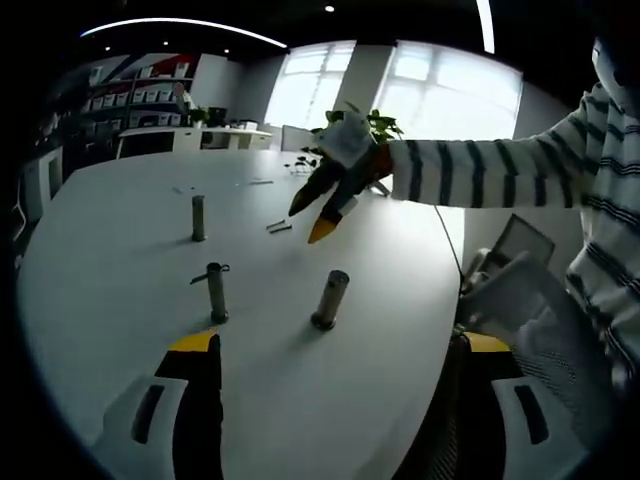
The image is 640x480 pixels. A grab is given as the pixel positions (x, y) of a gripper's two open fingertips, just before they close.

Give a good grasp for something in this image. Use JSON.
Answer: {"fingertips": [[184, 306], [240, 284]]}

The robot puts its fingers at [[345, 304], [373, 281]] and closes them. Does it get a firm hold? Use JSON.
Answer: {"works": false, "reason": "finger_hits_object"}

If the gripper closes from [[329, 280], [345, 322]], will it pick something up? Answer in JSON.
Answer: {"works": true}

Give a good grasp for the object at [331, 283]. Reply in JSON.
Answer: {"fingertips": [[299, 299], [358, 300]]}

